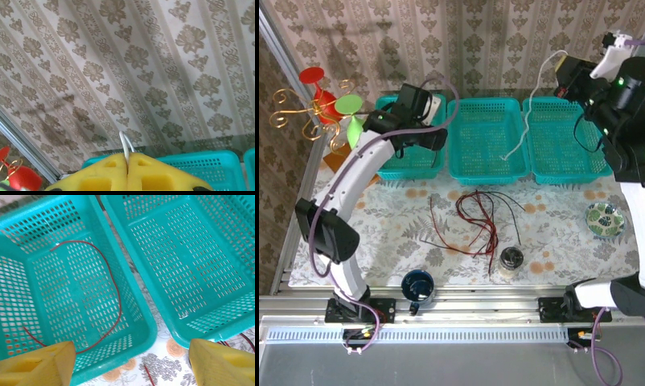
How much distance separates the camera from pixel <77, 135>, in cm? 81.7 centimeters
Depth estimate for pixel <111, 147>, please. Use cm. 80.6 centimeters
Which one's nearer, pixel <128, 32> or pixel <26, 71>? pixel <128, 32>
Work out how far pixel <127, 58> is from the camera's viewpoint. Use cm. 55.4 centimeters
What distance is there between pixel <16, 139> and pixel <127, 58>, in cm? 63.2 centimeters
